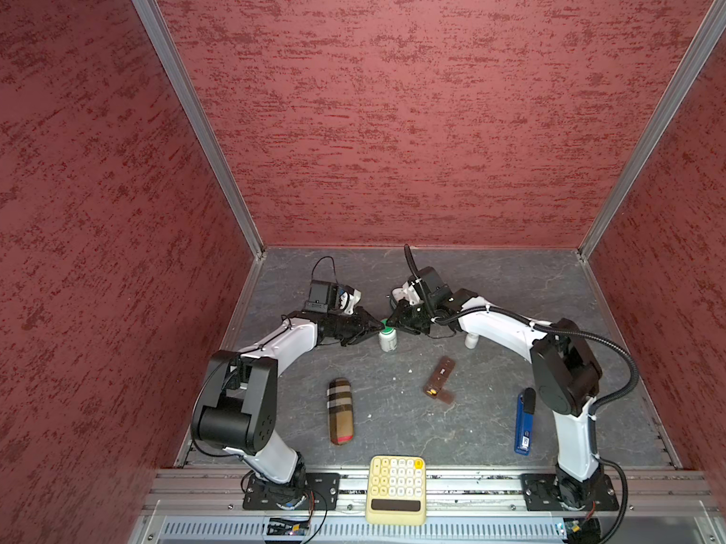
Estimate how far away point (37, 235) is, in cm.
52.3
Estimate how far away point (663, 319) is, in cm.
90.1
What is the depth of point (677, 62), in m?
0.804
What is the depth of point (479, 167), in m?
1.011
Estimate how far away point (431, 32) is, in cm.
74.5
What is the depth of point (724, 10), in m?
0.704
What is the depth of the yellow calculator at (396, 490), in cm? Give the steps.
Real span ≈ 12.9 cm
Opposite edges: (367, 490), (426, 490)
Apparent span = 426 - 367 = 59 px
Focal length ≈ 340 px
Depth = focal length × real span / apparent span = 340 × 12.9 / 59 = 74.3 cm
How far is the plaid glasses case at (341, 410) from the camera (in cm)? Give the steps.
Real span ≈ 15.9 cm
Opposite edges: (339, 377), (343, 444)
Apparent span = √((343 - 339)² + (444 - 377)²) = 67 px
Depth = focal length × real span / apparent span = 340 × 15.9 / 67 = 80.7 cm
